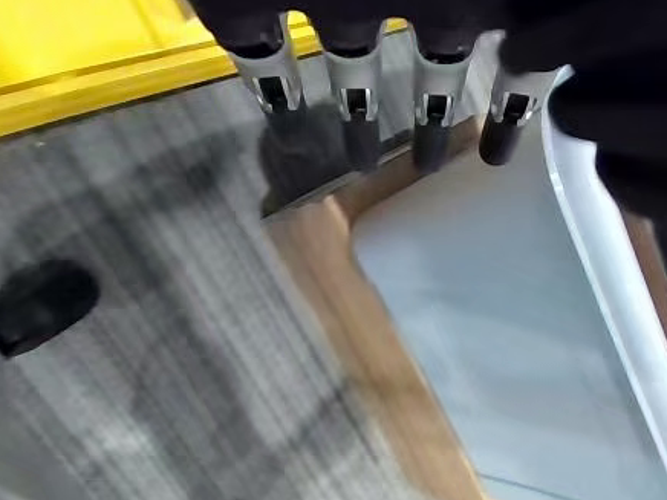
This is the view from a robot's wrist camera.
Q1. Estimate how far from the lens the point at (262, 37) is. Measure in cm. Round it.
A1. 13 cm.

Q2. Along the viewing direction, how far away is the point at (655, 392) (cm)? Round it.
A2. 32 cm.

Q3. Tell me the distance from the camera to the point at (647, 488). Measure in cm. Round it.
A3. 38 cm.

